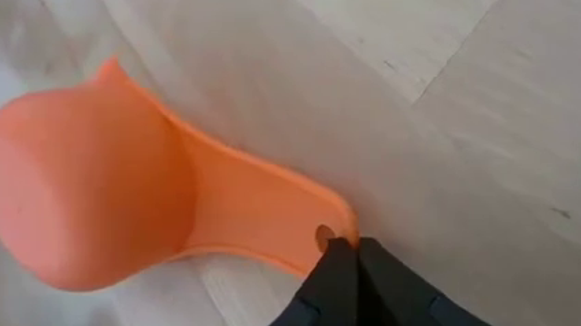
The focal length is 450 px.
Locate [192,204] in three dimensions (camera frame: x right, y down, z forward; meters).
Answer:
(-0.032, 0.014, 0.148)

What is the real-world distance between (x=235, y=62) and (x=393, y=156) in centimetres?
7.0

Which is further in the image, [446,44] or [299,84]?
[299,84]

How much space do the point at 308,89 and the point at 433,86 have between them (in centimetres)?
3.9

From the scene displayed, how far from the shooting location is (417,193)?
0.11 meters

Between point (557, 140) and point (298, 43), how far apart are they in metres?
0.08

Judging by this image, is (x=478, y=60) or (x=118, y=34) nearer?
(x=478, y=60)

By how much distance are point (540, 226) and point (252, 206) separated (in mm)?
79

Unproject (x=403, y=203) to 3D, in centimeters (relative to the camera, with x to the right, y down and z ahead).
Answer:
(2.8, 1.0, 11.0)

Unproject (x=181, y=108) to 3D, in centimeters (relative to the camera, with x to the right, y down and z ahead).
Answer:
(-4.1, -2.0, 17.1)

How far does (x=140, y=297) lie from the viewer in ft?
0.58

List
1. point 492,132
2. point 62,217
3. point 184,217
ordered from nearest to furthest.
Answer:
1. point 492,132
2. point 62,217
3. point 184,217

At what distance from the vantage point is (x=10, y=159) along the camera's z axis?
130 millimetres

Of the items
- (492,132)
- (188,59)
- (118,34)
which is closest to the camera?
(492,132)

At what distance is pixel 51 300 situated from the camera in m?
0.22

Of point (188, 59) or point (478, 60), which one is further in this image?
point (188, 59)

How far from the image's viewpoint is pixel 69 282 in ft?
0.43

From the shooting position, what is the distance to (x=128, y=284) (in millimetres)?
183

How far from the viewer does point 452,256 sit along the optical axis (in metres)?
0.10

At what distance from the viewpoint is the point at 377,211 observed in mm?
114

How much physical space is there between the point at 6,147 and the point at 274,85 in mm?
80

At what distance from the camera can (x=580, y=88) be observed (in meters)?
0.09

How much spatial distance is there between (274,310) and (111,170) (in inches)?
2.48
